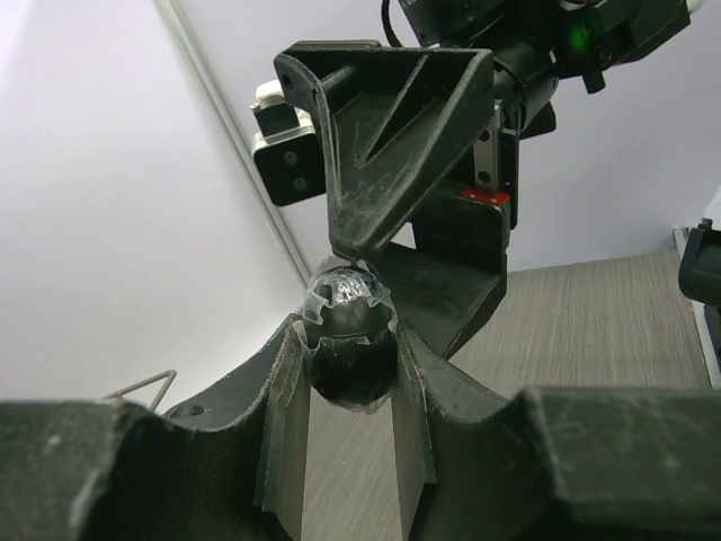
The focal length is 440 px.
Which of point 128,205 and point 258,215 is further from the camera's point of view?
point 258,215

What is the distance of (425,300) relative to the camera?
0.660 ft

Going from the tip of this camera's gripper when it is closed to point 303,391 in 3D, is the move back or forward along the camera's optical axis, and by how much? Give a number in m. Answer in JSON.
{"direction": "back", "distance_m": 0.039}

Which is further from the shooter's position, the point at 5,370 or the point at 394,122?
the point at 5,370

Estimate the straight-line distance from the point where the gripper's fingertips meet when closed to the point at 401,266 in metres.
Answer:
0.08

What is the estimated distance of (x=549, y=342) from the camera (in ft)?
1.88

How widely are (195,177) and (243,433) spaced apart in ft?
2.84

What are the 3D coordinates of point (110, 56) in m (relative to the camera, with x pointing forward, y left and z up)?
(0.725, 0.415, 0.358)

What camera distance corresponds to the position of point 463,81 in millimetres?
136

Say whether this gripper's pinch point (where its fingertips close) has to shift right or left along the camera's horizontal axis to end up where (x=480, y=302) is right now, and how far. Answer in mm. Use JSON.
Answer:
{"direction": "right", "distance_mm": 56}

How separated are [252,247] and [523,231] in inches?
21.28

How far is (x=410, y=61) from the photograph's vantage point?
0.16 metres

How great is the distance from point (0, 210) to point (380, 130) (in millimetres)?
654

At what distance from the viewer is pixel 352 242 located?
0.388ft

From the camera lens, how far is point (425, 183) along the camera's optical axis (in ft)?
0.43

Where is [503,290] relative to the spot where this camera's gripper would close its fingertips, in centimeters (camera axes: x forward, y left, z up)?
(6.5, -7.2, 1.0)

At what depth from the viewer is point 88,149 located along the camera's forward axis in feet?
2.23

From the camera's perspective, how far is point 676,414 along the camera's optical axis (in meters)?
0.03

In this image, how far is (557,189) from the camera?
2.300ft

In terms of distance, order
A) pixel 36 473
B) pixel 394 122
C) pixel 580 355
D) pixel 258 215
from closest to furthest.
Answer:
pixel 36 473 < pixel 394 122 < pixel 580 355 < pixel 258 215

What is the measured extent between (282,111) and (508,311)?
0.52 metres

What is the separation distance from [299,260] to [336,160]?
35.19 inches

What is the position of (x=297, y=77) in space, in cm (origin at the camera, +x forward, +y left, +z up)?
(18.3, 2.6, 8.1)

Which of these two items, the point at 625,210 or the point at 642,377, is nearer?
the point at 642,377

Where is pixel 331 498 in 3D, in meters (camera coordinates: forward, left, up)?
(0.489, 0.033, -0.251)

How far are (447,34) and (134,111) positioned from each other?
0.70 metres

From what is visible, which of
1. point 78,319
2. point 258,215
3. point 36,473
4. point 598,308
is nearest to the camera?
point 36,473
